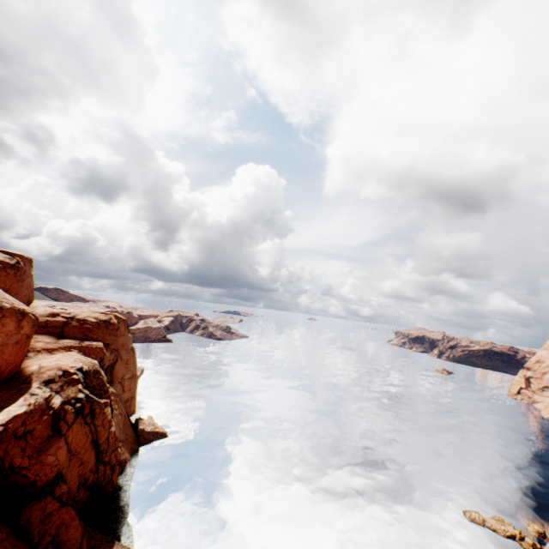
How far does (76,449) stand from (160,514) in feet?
41.7

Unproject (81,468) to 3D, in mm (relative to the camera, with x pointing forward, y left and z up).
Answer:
(28844, 20236, -20416)

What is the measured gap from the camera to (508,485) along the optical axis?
4575 cm

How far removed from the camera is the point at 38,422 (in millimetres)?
25266

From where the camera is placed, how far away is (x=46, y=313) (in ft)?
147

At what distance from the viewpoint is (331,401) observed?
247ft

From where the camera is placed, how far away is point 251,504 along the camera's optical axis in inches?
1374

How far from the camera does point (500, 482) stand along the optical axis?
46250 mm

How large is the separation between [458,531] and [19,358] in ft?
185

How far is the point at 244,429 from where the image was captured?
5403cm

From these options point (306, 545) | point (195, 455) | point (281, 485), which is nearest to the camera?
point (306, 545)

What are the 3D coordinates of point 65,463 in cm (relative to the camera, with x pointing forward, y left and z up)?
(2636, 2006, -1816)

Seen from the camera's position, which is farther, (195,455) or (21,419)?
(195,455)

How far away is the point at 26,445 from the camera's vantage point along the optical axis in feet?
78.8

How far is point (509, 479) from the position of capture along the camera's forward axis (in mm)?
47312

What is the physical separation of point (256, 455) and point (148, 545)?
814 inches

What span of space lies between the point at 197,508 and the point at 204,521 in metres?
2.24

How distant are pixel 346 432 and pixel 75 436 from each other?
49258mm

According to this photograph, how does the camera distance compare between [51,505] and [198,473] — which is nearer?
[51,505]

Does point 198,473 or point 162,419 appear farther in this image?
point 162,419

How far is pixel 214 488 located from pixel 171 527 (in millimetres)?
7539

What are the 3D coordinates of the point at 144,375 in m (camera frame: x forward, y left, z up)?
(78.19, 37.02, -28.71)

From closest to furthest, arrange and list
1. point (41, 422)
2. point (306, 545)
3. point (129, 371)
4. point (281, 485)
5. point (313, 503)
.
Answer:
1. point (41, 422)
2. point (306, 545)
3. point (313, 503)
4. point (281, 485)
5. point (129, 371)
